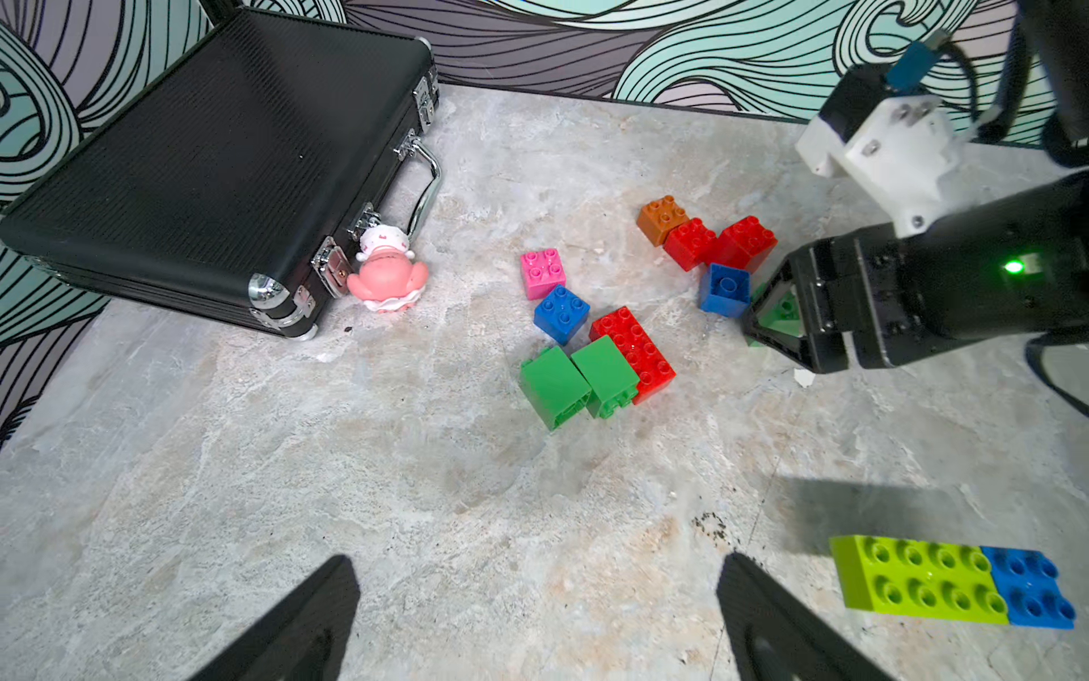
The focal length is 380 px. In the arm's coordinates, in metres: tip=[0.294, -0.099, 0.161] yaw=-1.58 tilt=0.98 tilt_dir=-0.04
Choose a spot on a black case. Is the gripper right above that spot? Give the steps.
Black case: pixel (206, 146)
Where the gripper would land: (526, 569)
Offset right in the image ≈ -0.252 m
Offset up in the image ≈ 0.270 m
Image right, in the arm's axes = (cos(yaw), sin(yaw)) = (cos(-1.58), sin(-1.58)) = (-0.009, -1.000)
Image up, in the arm's axes = (-sin(yaw), cos(yaw)) = (1.000, -0.009)
Move = offset right · image right + offset up · image up = -0.252 · (-0.009, -1.000) + 0.270 · (1.000, -0.009) = (0.272, 0.250) m
Target = tip + move = (0.294, -0.099) + (0.272, 0.250) = (0.566, 0.151) m
Distance to move = √(0.272² + 0.250²) = 0.369 m
Lined up (within 0.02 m)? 0.369 ≥ 0.02, so no
